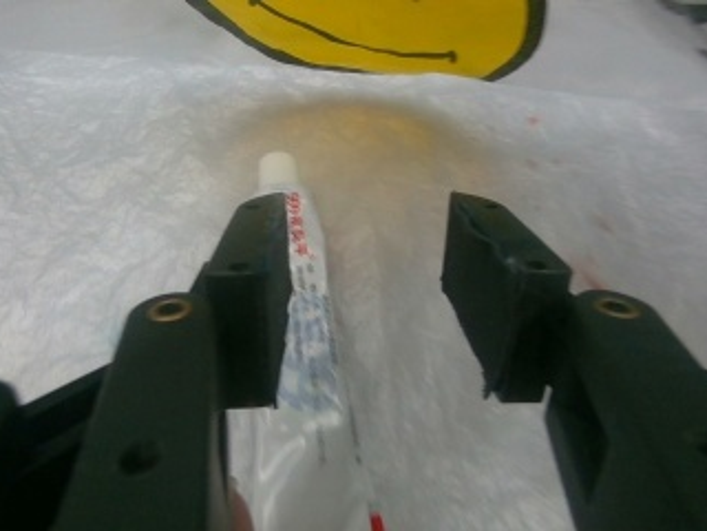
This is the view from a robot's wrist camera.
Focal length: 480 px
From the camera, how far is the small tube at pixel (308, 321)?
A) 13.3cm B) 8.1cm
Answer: A
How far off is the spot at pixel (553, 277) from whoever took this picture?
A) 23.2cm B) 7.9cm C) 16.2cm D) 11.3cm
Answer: B
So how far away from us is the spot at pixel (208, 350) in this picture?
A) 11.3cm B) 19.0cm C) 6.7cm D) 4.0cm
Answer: C
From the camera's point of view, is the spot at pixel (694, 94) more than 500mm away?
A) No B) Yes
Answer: A
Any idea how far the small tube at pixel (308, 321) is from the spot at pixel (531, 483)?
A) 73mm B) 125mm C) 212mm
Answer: A
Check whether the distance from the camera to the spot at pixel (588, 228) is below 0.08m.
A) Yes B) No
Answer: B
